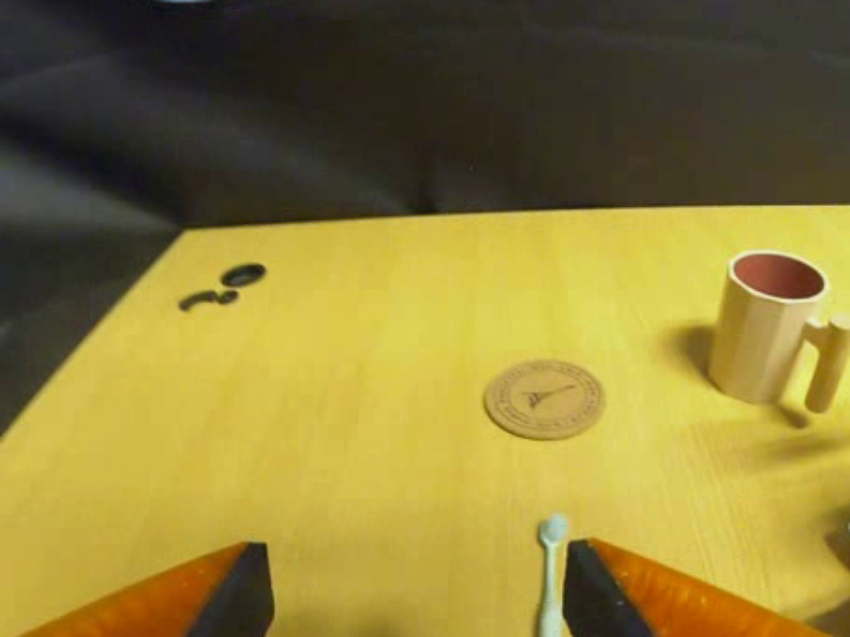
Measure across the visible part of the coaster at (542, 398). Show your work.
Real span ≈ 8.6 cm
Edges: (484, 399), (602, 399)
Span in pixels = 602 - 484 = 118 px
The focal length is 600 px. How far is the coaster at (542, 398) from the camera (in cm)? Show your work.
Depth = focal length · real span / span in pixels = 600 · 8.6 / 118 = 43.7 cm
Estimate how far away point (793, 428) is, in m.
0.351
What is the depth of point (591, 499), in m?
0.333
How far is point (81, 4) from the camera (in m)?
0.507
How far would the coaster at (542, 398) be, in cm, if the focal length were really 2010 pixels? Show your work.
Depth = focal length · real span / span in pixels = 2010 · 8.6 / 118 = 146.5 cm
